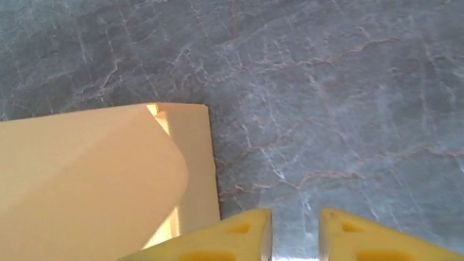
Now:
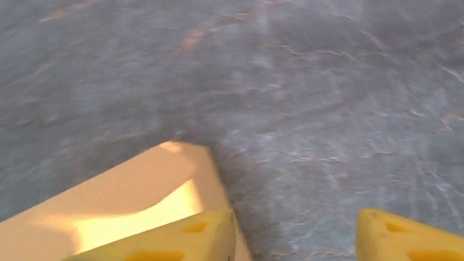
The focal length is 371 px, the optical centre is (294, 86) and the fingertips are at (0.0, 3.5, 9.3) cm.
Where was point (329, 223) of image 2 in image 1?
[320, 141]
